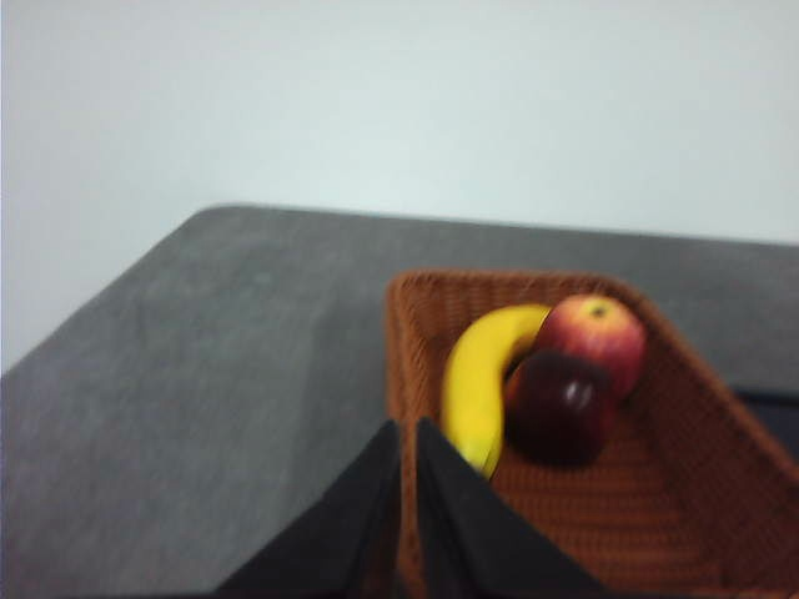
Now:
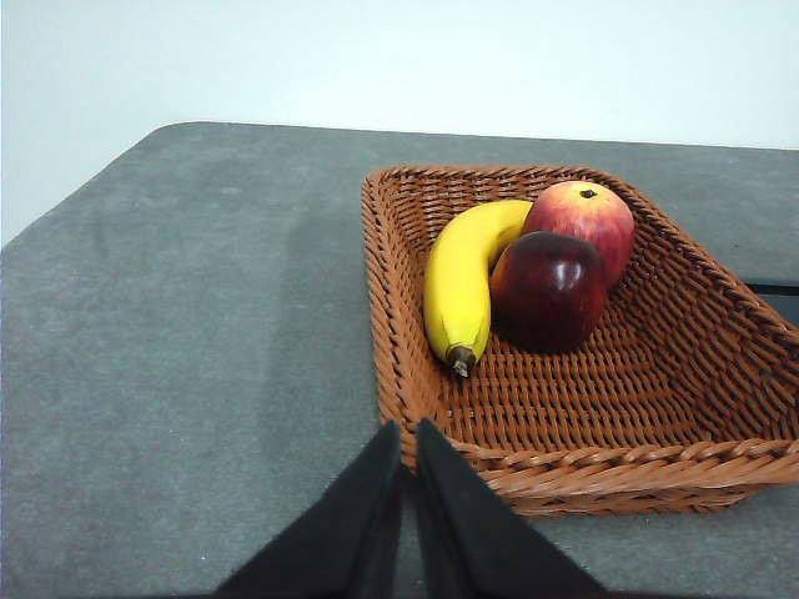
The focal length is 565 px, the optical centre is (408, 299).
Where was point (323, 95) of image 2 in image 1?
[355, 184]
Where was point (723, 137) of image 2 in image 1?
[741, 233]
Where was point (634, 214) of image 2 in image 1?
[645, 330]
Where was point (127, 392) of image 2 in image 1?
[158, 490]
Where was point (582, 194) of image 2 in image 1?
[593, 312]
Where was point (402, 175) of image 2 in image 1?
[424, 278]
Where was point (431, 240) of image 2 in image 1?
[450, 343]
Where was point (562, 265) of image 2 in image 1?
[572, 386]
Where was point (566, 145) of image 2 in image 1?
[585, 236]
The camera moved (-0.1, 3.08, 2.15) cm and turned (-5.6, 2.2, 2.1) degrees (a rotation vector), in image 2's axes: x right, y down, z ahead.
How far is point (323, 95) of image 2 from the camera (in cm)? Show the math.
In image 1: (355, 184)
Lens distortion: small
Without the rotation = (355, 184) rotated by (5.6, -2.2, -2.1) degrees = (326, 127)
Shift in y = 127 - 95 = 32 px
Pixels from centre = 127 - 299 = -172 px
Depth = (focal length * move down - pixels from centre * move ahead) / shift = (565 * 3.08 - (-172) * 2.15) / 32 = (1740.2 - (-369.8)) / 32 = 2110 / 32 = 65.9 cm
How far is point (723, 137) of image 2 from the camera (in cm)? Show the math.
In image 1: (741, 233)
Lens distortion: small
Without the rotation = (741, 233) rotated by (5.6, -2.2, -2.1) degrees = (714, 166)
Shift in y = 166 - 137 = 29 px
Pixels from centre = 166 - 299 = -133 px
Depth = (focal length * move down - pixels from centre * move ahead) / shift = (565 * 3.08 - (-133) * 2.15) / 29 = (1740.2 - (-285.95)) / 29 = 2026.15 / 29 = 69.9 cm
